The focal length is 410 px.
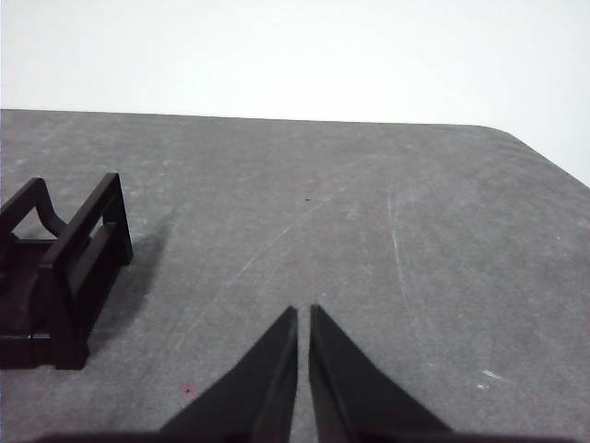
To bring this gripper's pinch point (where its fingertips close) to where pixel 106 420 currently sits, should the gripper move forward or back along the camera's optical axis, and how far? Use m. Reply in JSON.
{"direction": "forward", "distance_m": 0.106}

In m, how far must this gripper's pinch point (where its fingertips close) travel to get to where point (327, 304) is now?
0.20

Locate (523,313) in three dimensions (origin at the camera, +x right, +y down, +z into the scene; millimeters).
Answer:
(173, 73, 328)

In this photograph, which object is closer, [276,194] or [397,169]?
[276,194]

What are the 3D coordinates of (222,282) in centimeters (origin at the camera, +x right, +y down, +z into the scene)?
(-6.4, 5.1, 33.5)

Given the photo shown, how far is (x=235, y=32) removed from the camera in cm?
64.3

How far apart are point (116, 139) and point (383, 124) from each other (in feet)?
1.44

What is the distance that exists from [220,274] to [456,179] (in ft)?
1.15

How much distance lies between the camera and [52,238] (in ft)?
1.23

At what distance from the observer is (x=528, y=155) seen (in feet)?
2.13

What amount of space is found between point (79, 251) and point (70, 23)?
503mm

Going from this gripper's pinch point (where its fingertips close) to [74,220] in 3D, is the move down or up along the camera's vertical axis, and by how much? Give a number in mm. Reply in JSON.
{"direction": "up", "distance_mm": 30}

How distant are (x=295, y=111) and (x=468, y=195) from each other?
33.2 centimetres

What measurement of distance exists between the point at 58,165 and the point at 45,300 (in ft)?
1.09

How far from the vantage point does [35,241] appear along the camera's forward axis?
0.33 m

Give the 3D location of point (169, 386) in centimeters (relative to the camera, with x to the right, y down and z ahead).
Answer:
(-8.0, 10.0, 25.1)

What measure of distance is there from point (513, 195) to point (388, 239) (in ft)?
0.70

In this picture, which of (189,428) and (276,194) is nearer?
(189,428)

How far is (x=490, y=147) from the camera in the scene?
2.202 ft

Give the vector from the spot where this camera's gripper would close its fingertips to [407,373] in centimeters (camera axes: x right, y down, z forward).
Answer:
(6.7, 7.0, 14.8)

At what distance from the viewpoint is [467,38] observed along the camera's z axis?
665 millimetres

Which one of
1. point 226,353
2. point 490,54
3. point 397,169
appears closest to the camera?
point 226,353

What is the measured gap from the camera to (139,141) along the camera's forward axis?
0.58m

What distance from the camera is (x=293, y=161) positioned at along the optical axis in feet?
1.85

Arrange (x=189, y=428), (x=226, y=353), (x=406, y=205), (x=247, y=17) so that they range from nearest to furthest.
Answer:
(x=189, y=428) < (x=226, y=353) < (x=406, y=205) < (x=247, y=17)

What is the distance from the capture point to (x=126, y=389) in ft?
0.81
